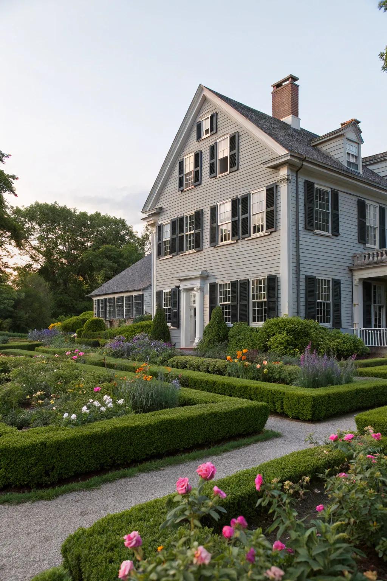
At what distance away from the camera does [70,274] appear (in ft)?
169

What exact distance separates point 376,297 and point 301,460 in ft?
48.4

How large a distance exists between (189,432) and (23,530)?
8.24 ft

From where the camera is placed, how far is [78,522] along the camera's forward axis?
366cm

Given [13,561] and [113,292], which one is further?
[113,292]

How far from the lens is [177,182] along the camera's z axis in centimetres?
1992

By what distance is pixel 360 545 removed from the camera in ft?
8.96

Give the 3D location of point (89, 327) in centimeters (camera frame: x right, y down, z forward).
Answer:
(-657, 235, 2628)

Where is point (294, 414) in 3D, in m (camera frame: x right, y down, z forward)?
(1.81, 2.23, 7.49)

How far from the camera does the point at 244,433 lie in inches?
250

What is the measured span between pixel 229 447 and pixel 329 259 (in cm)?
1130

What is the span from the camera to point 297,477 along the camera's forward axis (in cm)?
385

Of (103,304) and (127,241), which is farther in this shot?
(127,241)

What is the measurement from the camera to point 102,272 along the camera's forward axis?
48.0m

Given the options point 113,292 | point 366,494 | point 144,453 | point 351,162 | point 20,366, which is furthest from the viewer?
point 113,292

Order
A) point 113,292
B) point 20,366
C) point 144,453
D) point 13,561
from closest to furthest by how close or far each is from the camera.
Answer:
point 13,561 → point 144,453 → point 20,366 → point 113,292

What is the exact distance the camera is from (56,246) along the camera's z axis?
171 feet

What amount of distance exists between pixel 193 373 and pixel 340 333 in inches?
263

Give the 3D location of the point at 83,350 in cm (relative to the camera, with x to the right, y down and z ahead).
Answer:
(-411, 225, 1554)

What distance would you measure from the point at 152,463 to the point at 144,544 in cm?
256

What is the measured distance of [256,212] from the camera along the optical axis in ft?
51.1

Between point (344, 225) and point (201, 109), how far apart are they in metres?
8.21

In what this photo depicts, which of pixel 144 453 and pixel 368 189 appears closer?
pixel 144 453
